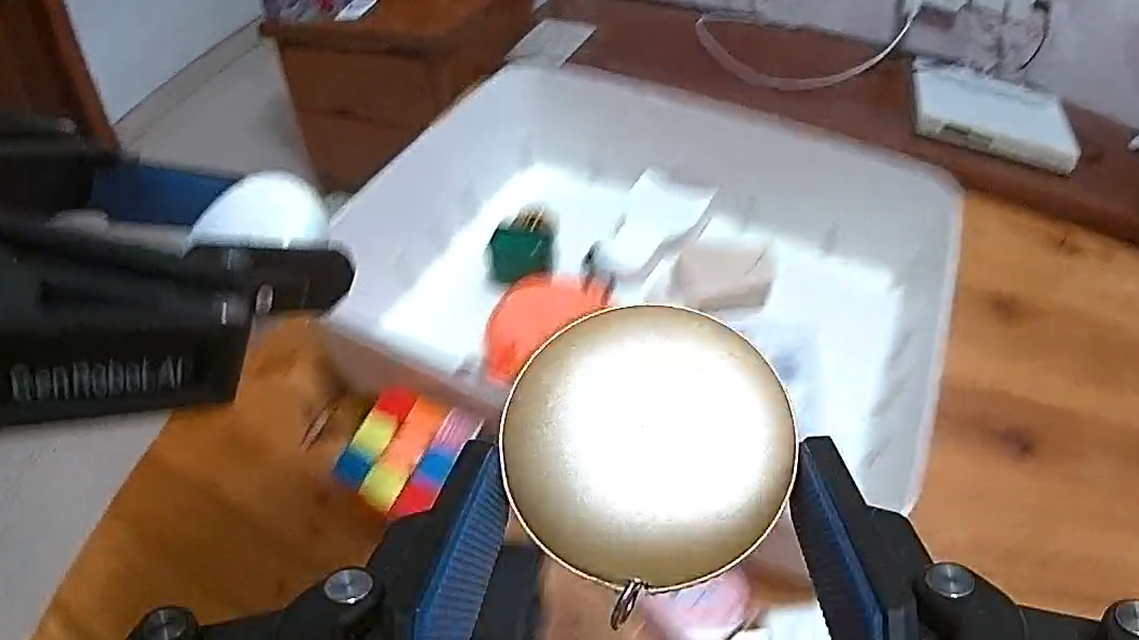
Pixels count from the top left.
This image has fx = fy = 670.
Which horizontal direction does the round gold tin located at (650,449) take toward the coloured cube located at (397,451) in this image, right or left? left
The round gold tin located at (650,449) is the target. Does the coloured cube located at (397,451) need to go farther from the camera or closer to it to reach it? Answer with one word. closer
Considering only width, is the round gold tin located at (650,449) too wide to pass between fingers opened to 1 inch? Yes or no? yes
